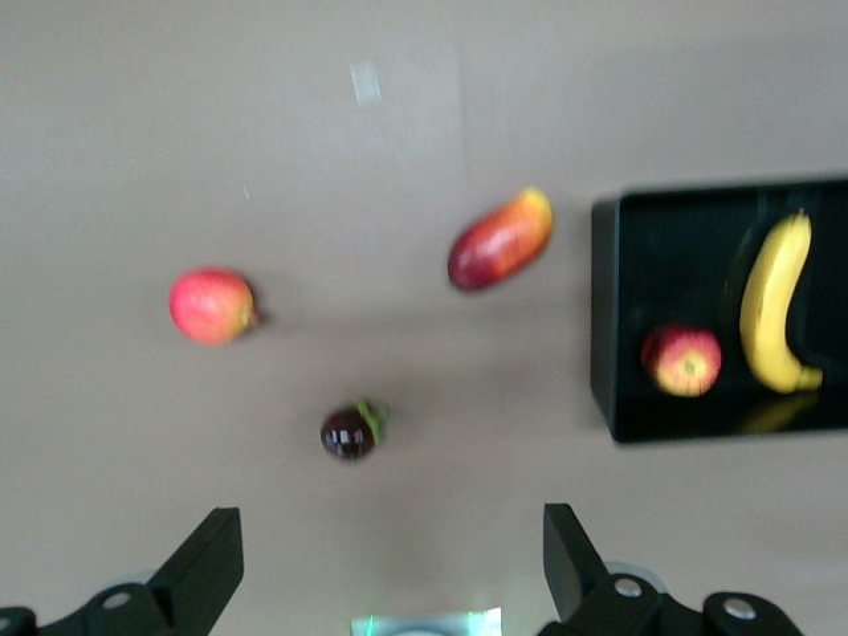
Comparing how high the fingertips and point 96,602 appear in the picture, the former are higher.
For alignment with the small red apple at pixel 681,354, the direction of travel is right.
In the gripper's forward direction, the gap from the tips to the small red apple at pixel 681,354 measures 34 cm.
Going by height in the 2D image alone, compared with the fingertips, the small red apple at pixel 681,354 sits higher.
